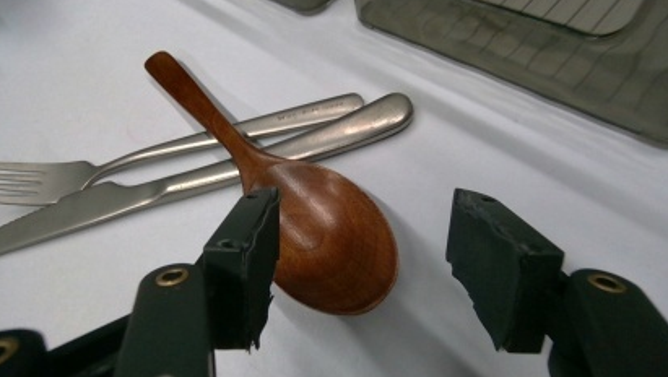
How far does the camera sit from the reddish-brown wooden spoon @ (311,212) (cm)?
9.8
How far does the camera sit from pixel (641,210) (cm)?
11.3
How far does the camera sit from the steel table knife @ (229,176) (cm)?
14.4
How far does the camera sit from pixel (320,364) (cm)?
10.7
How far does the camera sit from pixel (294,8) (cm)?
19.9
How far does the camera sit from the steel fork @ (64,179) (cm)?
16.6
